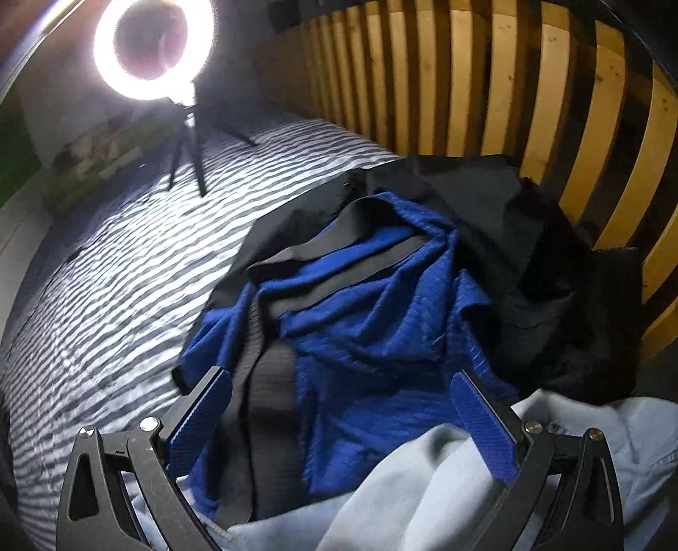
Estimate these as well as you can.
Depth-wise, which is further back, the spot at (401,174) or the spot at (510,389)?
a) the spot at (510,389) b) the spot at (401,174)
b) the spot at (401,174)
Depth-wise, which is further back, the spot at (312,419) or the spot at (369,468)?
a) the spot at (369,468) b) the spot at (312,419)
b) the spot at (312,419)
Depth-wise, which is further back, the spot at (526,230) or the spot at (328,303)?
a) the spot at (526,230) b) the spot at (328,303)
b) the spot at (328,303)
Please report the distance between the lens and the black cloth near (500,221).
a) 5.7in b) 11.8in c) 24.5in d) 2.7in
a) 5.7in
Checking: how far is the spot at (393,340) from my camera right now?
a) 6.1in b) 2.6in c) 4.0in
a) 6.1in
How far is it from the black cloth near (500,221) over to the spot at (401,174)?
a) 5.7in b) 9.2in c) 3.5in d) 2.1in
a) 5.7in
